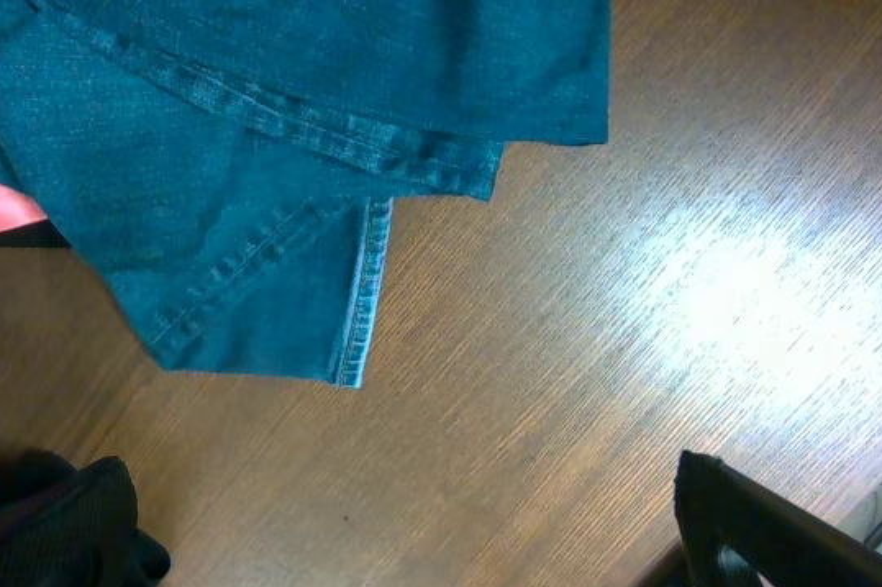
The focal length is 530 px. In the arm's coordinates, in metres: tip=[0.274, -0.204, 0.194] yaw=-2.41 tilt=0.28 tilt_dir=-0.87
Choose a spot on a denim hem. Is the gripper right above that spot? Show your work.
Denim hem: at (361, 318)
Going straight down, the gripper lands at: (385, 302)
Gap right in the picture ≈ -0.013 m
Gap up in the picture ≈ -0.007 m
Picture right, in the arm's axes = (cos(yaw), sin(yaw)) = (cos(-2.41), sin(-2.41)) = (-0.744, -0.668)
Picture up, in the arm's axes = (-sin(yaw), cos(yaw)) = (0.668, -0.744)
Move = gap right * picture right + gap up * picture up = -0.013 * (-0.744, -0.668) + (-0.007) * (0.668, -0.744) = (0.005, 0.014) m
Target = tip + move = (0.274, -0.204) + (0.005, 0.014) = (0.279, -0.190) m
Length of the move = sqrt(0.005^2 + 0.014^2) = 0.015 m
Lined up (within 0.02 m)? 0.015 < 0.02, so yes
